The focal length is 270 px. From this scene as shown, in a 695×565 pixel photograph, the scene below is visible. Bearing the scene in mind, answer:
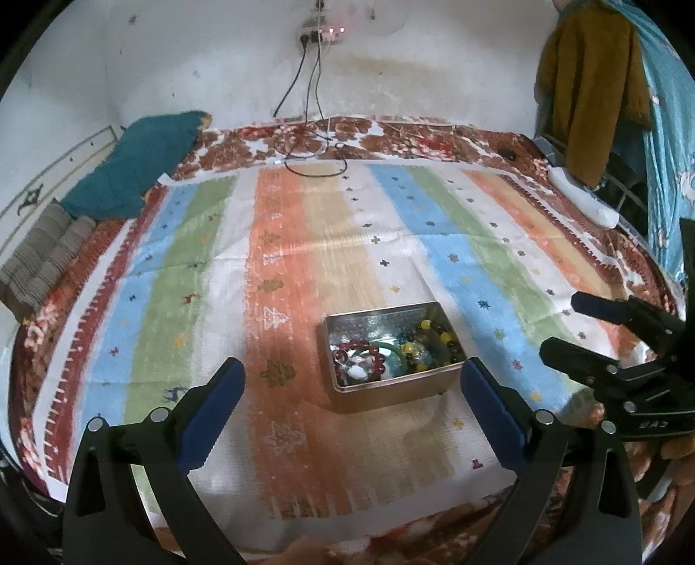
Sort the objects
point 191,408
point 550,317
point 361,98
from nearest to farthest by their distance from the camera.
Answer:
1. point 191,408
2. point 550,317
3. point 361,98

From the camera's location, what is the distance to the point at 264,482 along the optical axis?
19.8 cm

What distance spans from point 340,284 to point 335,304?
39 millimetres

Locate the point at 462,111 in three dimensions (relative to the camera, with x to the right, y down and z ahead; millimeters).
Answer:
(512, -808, 965)

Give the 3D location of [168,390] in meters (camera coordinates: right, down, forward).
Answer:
(-0.226, 0.128, 0.255)

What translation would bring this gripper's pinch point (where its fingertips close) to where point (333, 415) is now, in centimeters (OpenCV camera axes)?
(-1.9, 10.1, 12.9)

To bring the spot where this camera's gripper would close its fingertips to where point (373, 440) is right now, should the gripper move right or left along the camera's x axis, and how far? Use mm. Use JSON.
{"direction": "right", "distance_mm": 23}

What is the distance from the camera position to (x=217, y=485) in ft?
0.616

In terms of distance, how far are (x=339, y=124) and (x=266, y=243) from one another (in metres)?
0.707

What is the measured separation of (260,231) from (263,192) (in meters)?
0.166

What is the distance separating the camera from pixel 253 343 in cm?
31.2

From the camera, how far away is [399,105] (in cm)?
93.2

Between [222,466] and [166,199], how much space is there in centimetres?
68.5

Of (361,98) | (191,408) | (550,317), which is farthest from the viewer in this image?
(361,98)

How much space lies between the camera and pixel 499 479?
193 mm

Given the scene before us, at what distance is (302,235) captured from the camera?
48.3 centimetres

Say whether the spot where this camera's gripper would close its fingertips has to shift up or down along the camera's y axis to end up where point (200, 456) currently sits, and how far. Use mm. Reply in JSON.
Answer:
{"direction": "down", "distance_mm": 20}

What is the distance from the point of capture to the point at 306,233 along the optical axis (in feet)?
1.604

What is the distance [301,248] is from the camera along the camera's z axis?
0.457 metres

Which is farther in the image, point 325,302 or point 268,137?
point 268,137

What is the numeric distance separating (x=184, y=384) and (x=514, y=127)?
1.602 m

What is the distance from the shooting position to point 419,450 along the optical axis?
229 millimetres

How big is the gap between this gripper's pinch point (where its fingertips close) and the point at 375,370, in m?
0.182

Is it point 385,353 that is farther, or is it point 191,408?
point 385,353

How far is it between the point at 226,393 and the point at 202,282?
1.163 feet

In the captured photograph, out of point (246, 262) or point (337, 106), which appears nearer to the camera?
point (246, 262)

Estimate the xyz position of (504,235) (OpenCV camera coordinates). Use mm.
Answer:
(354, -119, 543)
